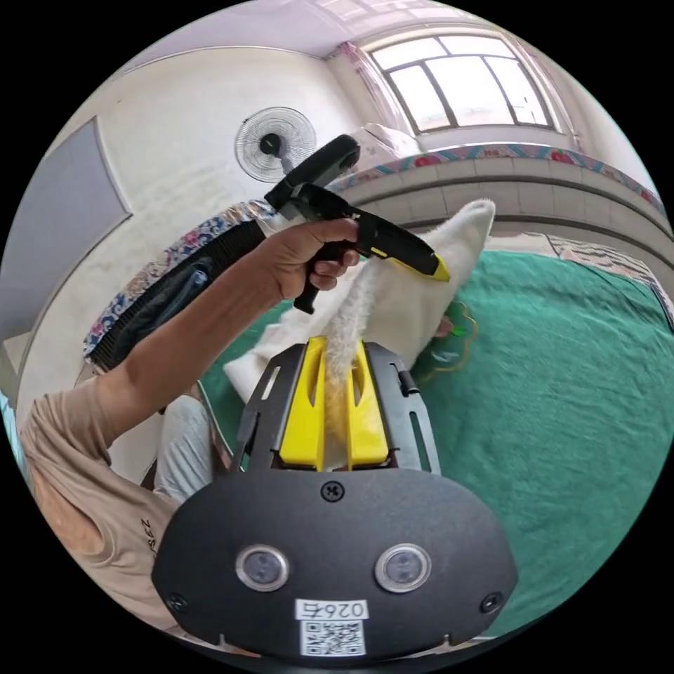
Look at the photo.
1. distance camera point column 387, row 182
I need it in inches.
48 in
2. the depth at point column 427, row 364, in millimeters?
354 mm
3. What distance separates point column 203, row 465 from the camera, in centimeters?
45 cm
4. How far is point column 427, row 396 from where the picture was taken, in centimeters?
32 cm
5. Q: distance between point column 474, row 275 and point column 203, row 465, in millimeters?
981 mm
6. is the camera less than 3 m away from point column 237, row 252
Yes
